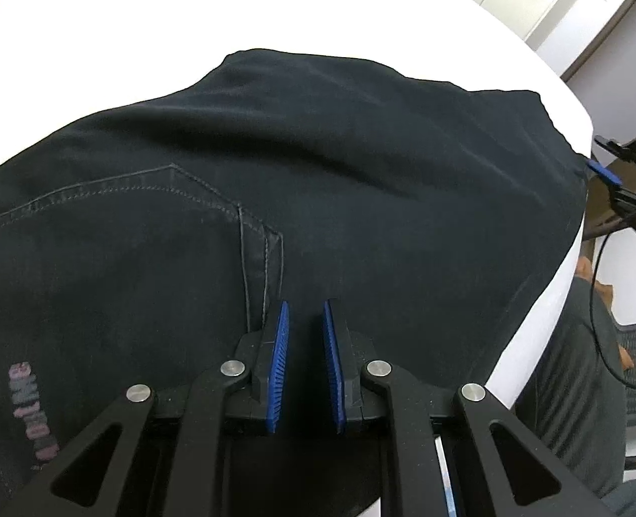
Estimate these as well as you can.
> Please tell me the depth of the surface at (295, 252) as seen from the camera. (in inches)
6
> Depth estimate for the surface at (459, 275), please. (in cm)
17
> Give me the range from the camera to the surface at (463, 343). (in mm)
150
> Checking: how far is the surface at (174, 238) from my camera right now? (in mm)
127
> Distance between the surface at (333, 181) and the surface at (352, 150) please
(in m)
0.02
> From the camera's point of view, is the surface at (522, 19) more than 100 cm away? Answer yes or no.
Yes
